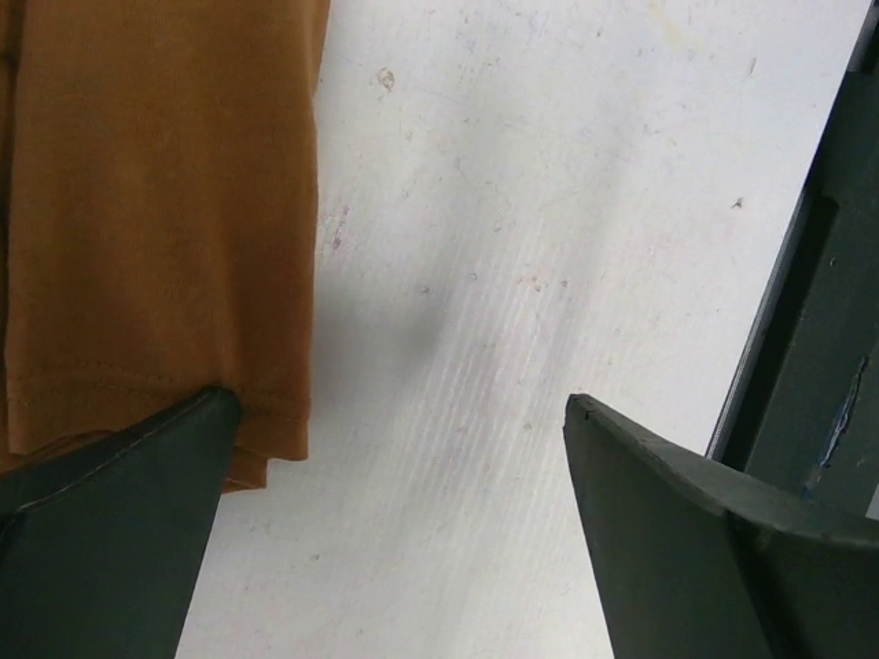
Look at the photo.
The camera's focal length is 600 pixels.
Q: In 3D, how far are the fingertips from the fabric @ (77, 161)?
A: 8.8 centimeters
